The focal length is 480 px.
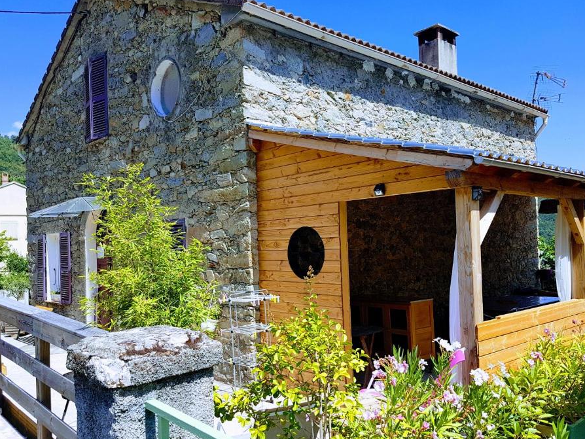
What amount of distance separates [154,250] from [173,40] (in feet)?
16.0

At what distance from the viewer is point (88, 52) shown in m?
9.97

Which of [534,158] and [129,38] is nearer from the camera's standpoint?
[129,38]

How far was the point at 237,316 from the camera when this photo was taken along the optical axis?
670 cm

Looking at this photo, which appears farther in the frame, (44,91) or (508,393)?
(44,91)

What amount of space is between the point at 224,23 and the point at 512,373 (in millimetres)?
5530

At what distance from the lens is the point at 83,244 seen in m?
10.1

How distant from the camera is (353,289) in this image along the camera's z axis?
29.0 ft

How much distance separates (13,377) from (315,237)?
5.42 m

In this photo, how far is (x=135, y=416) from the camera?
71.3 inches

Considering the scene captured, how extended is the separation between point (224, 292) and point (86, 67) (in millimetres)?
6059

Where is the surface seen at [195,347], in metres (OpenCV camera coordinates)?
(-0.39, 0.53, 1.95)

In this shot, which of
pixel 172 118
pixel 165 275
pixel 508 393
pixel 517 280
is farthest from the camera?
pixel 517 280

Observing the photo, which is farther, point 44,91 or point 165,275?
point 44,91

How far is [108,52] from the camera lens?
9326mm

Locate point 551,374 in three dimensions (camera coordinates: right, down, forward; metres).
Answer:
(2.20, 1.31, 3.98)

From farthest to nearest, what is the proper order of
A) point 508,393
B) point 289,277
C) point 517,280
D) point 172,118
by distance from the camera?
point 517,280
point 172,118
point 289,277
point 508,393

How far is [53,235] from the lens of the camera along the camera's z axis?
11.3 metres

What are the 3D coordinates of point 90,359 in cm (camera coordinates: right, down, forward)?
(-77, 53, 181)

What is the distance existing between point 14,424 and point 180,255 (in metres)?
1.83

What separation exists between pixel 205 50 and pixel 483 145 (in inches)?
255

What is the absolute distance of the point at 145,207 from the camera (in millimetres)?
4446

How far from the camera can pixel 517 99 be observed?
430 inches
